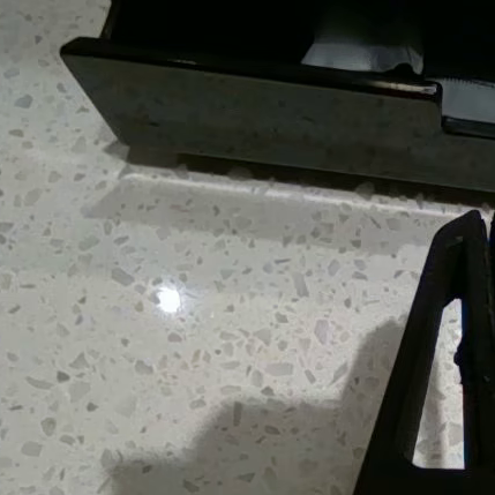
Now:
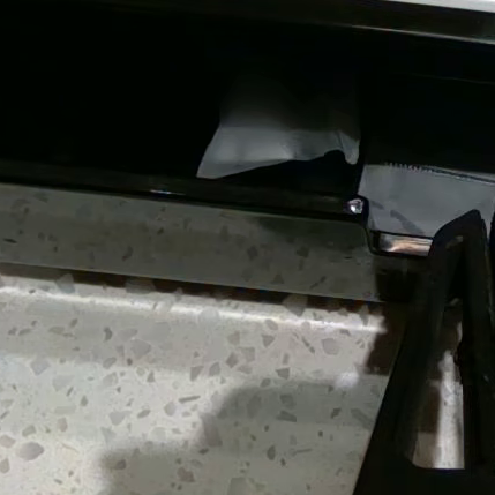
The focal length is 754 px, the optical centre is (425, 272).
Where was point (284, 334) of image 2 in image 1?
[356, 214]
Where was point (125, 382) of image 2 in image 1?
[231, 247]
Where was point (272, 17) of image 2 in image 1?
out of view
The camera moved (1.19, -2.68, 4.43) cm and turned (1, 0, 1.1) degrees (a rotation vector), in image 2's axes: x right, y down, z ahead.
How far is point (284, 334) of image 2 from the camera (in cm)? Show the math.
In image 1: (356, 214)
Lens distortion: small
Corrected for the turn = (356, 214) rotated by (-1, 0, -1.1) degrees = (355, 229)
Parallax in y = 229 - 334 = -105 px
Pixels from centre = 229 - 272 = -43 px
Depth = (focal length * move down - pixels from centre * move ahead) / parallax = (754 * (-2.68) - (-43) * 4.43) / (-105) = (-2020.72 - (-190.49)) / (-105) = -1830.23 / (-105) = 17.4 cm
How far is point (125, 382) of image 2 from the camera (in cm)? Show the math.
In image 1: (231, 247)
Lens distortion: small
Corrected for the turn = (231, 247) rotated by (-1, 0, -1.1) degrees = (231, 264)
Parallax in y = 264 - 382 = -118 px
Pixels from centre = 264 - 272 = -8 px
Depth = (focal length * move down - pixels from centre * move ahead) / parallax = (754 * (-2.68) - (-8) * 4.43) / (-118) = (-2020.72 - (-35.44)) / (-118) = -1985.28 / (-118) = 16.8 cm
